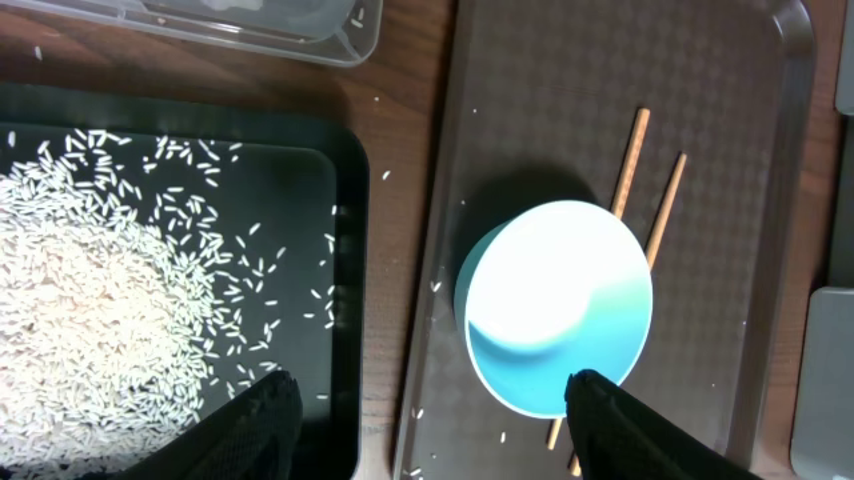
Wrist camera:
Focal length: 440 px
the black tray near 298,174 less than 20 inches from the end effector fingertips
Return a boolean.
True

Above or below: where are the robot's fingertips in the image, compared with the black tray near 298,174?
Below

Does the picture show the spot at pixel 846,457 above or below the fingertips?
Below

